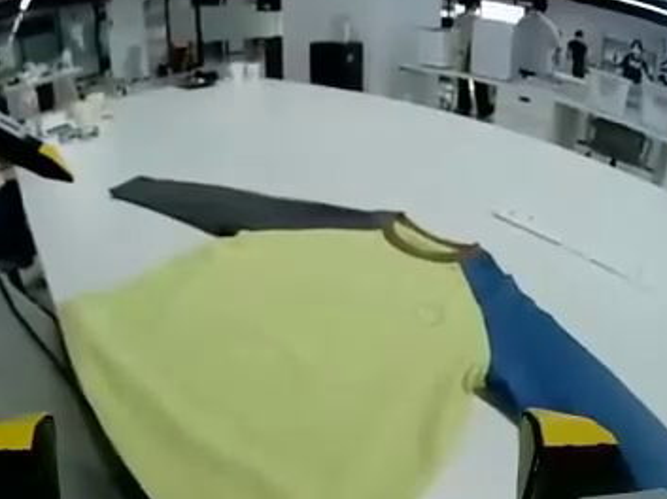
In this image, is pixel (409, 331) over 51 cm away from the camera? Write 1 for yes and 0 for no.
0
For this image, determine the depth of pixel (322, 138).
~88.2 cm
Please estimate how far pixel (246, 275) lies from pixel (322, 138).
~53.6 cm
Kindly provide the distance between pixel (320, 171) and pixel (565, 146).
~244.6 cm
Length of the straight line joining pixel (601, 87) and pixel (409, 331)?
~231.3 cm
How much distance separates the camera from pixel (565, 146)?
~240.5 cm
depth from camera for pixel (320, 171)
~71.0 cm
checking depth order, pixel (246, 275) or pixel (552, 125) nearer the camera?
Pixel (246, 275)
